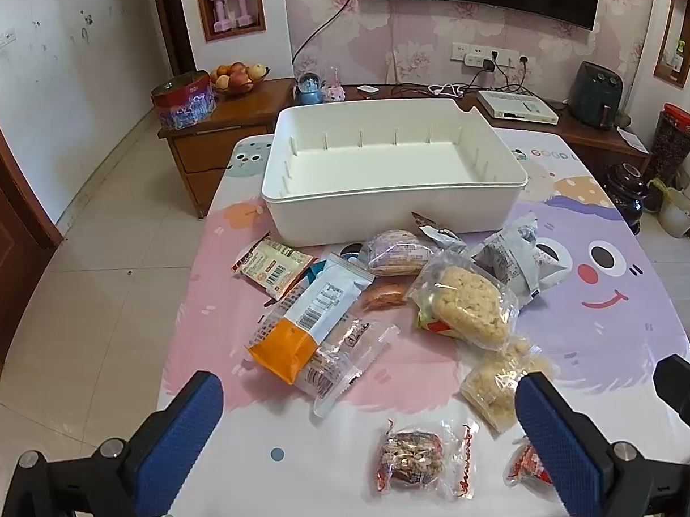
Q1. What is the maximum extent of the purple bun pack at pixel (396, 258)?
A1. Approx. 81mm

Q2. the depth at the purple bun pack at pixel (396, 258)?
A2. Approx. 357mm

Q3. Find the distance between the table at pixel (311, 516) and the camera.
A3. Approx. 241mm

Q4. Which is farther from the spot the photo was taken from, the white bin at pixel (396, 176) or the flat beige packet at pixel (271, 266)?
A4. The white bin

